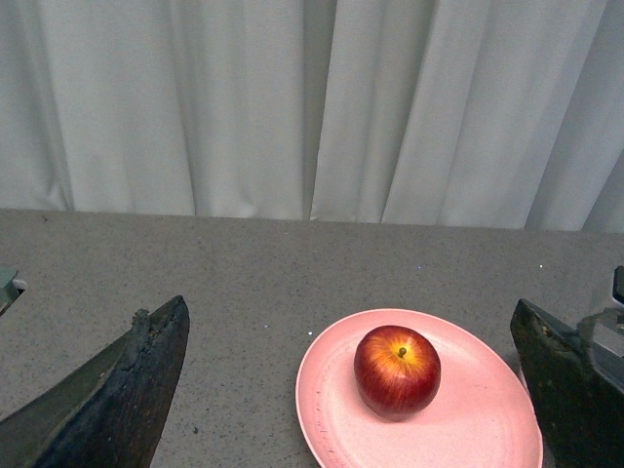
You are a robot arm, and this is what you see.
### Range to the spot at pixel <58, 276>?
about 52.9 centimetres

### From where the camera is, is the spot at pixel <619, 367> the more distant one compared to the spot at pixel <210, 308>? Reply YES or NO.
NO

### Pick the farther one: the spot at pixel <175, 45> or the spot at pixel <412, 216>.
the spot at pixel <412, 216>

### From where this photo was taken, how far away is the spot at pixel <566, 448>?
about 8.0 centimetres

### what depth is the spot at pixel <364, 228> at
about 67.2 centimetres

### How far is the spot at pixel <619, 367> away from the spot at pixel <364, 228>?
about 60.2 centimetres

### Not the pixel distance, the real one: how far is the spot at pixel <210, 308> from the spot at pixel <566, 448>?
about 45.2 centimetres

